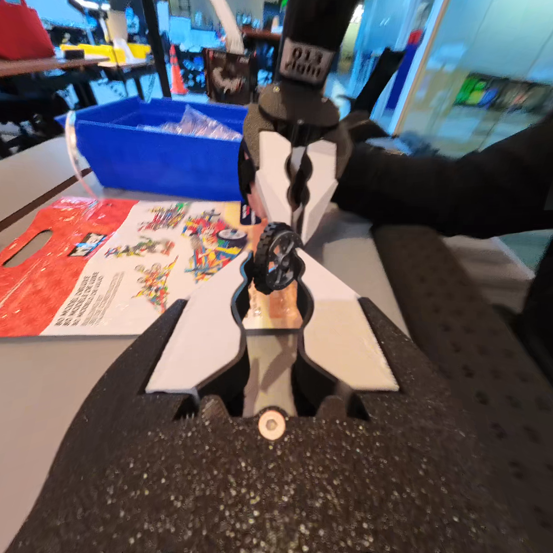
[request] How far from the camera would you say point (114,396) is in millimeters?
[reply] 60 millimetres.
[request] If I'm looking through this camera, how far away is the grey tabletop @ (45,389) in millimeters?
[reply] 183 millimetres.
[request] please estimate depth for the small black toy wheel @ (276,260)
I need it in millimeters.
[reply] 141 millimetres.
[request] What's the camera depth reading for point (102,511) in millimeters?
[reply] 40 millimetres.
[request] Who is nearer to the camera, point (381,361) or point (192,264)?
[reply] Point (381,361).
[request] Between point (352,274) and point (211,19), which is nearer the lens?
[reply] Point (352,274).
